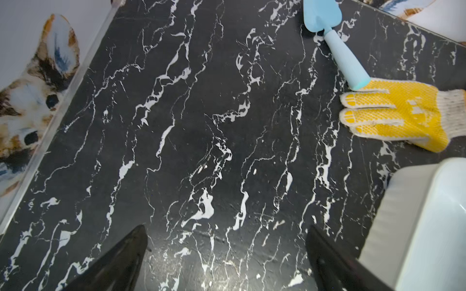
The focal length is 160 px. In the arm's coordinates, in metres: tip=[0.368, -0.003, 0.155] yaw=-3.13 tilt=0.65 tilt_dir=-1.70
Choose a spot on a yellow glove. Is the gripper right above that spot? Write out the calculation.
Yellow glove: pixel (394, 110)
Going straight down, the gripper lands at: (217, 197)
Offset right in the image ≈ 0.276 m
Offset up in the image ≈ 0.123 m
Image right, in the arm's axes = (cos(yaw), sin(yaw)) = (cos(-3.13), sin(-3.13)) = (-1.000, -0.012)
Image up, in the arm's axes = (-sin(yaw), cos(yaw)) = (0.012, -1.000)
Move = offset right · image right + offset up · image up = 0.276 · (-1.000, -0.012) + 0.123 · (0.012, -1.000) = (-0.275, -0.126) m
Target = tip + move = (0.368, -0.003) + (-0.275, -0.126) = (0.093, -0.129) m
Distance to move = √((-0.275)² + (-0.126)²) = 0.302 m
Lined up (within 0.02 m)? 0.302 ≥ 0.02, so no
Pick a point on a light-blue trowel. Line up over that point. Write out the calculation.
Light-blue trowel: pixel (322, 12)
Going straight down, the gripper lands at: (217, 197)
Offset right in the image ≈ 0.174 m
Offset up in the image ≈ 0.282 m
Image right, in the arm's axes = (cos(yaw), sin(yaw)) = (cos(-3.13), sin(-3.13)) = (-1.000, -0.012)
Image up, in the arm's axes = (-sin(yaw), cos(yaw)) = (0.012, -1.000)
Move = offset right · image right + offset up · image up = 0.174 · (-1.000, -0.012) + 0.282 · (0.012, -1.000) = (-0.171, -0.284) m
Target = tip + move = (0.368, -0.003) + (-0.171, -0.284) = (0.197, -0.287) m
Distance to move = √((-0.171)² + (-0.284)²) = 0.332 m
Lined up already (within 0.02 m)? 0.332 ≥ 0.02, so no
